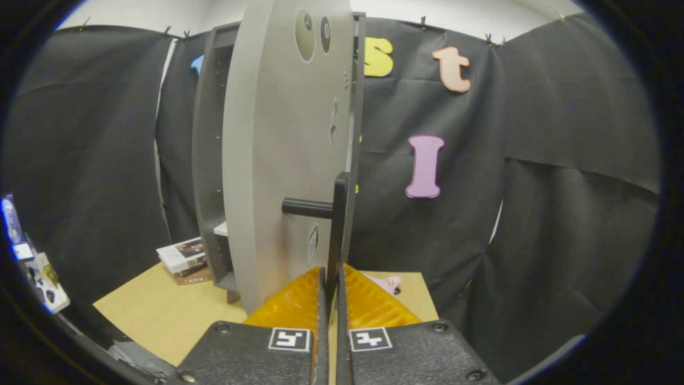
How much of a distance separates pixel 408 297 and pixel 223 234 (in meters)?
0.715

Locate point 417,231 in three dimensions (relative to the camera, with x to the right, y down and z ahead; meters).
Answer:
(0.368, 0.217, 1.049)

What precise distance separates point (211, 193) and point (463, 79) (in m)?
1.179

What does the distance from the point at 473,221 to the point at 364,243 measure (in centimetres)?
57.2

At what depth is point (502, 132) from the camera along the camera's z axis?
0.891 metres

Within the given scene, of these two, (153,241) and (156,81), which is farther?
(153,241)

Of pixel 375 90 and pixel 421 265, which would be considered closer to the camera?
pixel 375 90

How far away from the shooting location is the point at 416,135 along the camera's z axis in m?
0.940

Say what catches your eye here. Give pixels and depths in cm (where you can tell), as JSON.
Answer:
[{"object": "grey shoe cabinet", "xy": [211, 136], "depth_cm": 49.7}, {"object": "dark bar handle", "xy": [338, 232]}, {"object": "short black post", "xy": [306, 207]}]

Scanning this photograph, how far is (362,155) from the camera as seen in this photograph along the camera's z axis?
0.980 m

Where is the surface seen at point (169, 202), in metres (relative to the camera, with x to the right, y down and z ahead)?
(-0.977, 0.077, 1.021)

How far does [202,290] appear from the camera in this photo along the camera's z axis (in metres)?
0.649

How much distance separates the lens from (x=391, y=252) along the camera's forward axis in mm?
1086

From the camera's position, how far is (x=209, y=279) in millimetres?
717

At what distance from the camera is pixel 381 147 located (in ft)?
3.168

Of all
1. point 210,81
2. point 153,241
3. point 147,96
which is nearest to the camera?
point 210,81

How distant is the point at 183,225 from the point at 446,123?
1.493 meters

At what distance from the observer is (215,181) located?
0.553m
